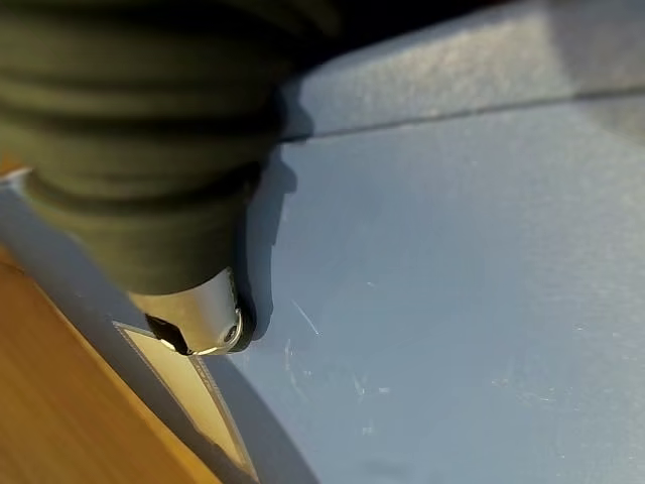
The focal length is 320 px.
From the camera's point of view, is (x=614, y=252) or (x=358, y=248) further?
(x=358, y=248)

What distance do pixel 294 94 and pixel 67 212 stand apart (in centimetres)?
6.1

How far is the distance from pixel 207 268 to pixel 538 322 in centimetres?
7.8

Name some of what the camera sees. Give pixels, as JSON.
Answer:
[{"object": "blue cover", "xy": [455, 252]}]

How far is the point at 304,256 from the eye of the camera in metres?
0.085

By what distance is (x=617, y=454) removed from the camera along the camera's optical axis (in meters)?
0.065

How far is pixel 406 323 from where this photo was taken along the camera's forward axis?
77 mm

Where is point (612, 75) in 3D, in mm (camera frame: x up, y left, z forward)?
(24, -40, 41)

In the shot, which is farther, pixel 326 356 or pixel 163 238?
pixel 326 356

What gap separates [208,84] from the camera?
0.055 meters

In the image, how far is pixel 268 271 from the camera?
94 millimetres

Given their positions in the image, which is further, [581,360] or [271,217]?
[271,217]

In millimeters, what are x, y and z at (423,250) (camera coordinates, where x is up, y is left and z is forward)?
(1, -24, 66)

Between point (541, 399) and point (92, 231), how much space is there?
109mm

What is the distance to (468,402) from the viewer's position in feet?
0.258

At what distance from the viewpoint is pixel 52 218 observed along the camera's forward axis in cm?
8.3

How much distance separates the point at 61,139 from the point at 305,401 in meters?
0.108

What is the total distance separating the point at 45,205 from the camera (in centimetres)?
8.1
